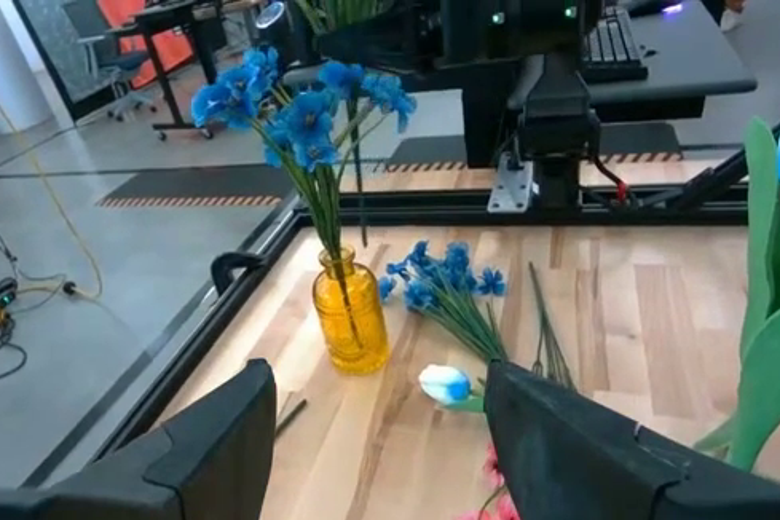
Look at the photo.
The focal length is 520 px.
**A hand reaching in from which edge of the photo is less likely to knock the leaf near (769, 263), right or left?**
left

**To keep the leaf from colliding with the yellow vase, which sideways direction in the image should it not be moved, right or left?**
left

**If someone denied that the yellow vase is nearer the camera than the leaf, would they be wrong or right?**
right

